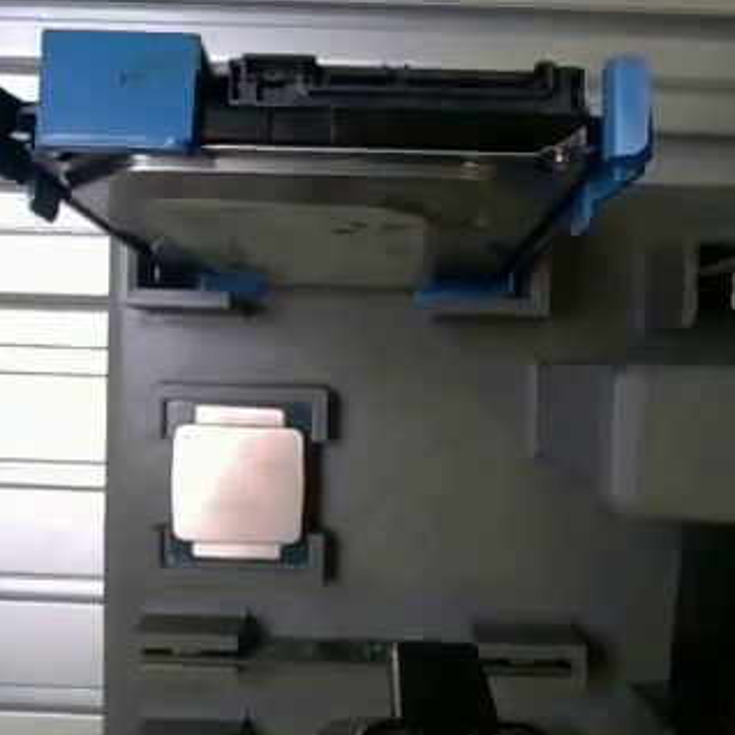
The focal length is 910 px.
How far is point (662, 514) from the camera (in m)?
0.17
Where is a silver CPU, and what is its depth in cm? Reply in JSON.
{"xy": [241, 486], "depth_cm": 29.2}
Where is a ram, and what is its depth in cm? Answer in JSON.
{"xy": [352, 652], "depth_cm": 30.7}
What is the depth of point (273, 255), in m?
0.24
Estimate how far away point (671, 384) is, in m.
0.17
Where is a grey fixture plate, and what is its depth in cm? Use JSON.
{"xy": [435, 472], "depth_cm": 30.4}
